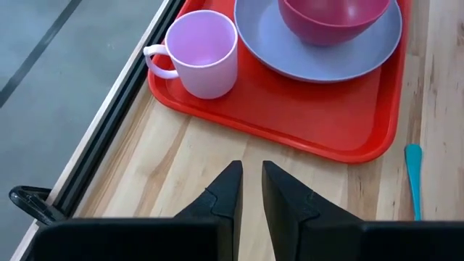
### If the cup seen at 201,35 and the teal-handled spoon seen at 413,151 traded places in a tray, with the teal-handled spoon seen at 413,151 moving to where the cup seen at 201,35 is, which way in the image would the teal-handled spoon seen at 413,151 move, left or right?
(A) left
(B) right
(A)

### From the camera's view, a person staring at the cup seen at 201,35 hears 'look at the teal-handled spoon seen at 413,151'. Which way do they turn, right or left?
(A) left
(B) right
(B)

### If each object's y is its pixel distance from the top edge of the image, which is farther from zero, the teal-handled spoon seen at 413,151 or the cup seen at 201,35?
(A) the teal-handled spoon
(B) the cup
(A)

